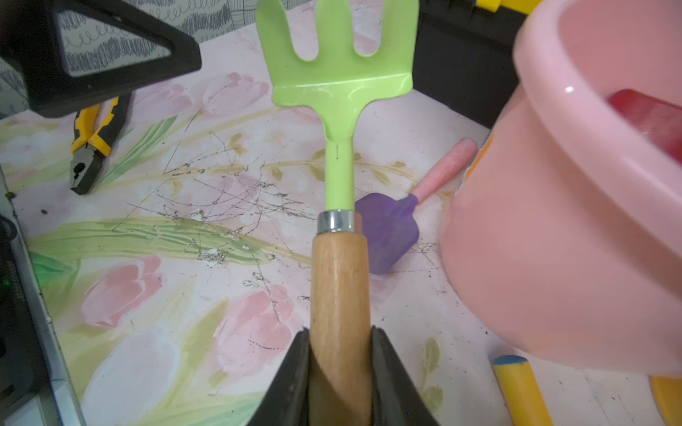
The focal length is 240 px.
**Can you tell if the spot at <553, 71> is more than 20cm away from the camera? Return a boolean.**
False

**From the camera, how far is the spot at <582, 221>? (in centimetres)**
Around 9.7cm

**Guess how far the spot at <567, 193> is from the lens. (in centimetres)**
Around 9.9cm

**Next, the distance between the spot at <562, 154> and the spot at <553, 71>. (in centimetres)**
Around 3.1cm

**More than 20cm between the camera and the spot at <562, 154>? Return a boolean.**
False

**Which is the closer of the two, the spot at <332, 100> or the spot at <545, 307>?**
The spot at <332, 100>

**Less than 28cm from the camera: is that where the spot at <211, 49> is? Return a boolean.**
False

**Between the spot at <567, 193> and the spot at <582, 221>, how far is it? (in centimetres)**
Around 1.2cm

